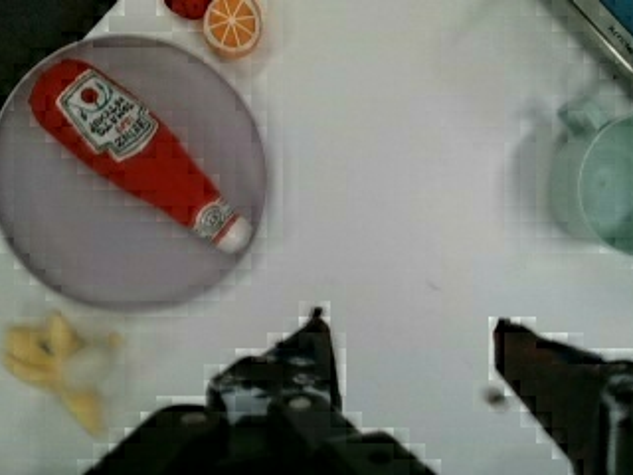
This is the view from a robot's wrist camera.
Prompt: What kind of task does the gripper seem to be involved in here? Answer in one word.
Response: Manipulation

Prompt: In terms of depth, which comes first from the camera: the ketchup bottle at [139, 149] or the spot at [327, 436]? Answer in a sentence.
Response: Of the ketchup bottle at [139, 149] and the spot at [327, 436], the shallower in depth is the spot at [327, 436].

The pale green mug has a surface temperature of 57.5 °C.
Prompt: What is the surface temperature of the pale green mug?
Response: The surface temperature of the pale green mug is 57.5 °C.

Prompt: Which sits in front relative to the camera, the spot at [230, 117] or the spot at [574, 418]? Answer in a sentence.
Response: When the spot at [230, 117] and the spot at [574, 418] are compared by distance to the camera, the closer is the spot at [574, 418].

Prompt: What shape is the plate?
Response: The plate is round.

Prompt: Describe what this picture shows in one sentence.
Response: A dark gripper is over a white table with a red ketchup bottle on a round plate, an orange slice, a pale green mug and a small yellow toy.

Prompt: I want to know how far the spot at [177, 179] is from the camera. Report lengths in millimetres. Answer in a sentence.
Response: Relative to the camera, the spot at [177, 179] sits at a depth of 511 millimeters.

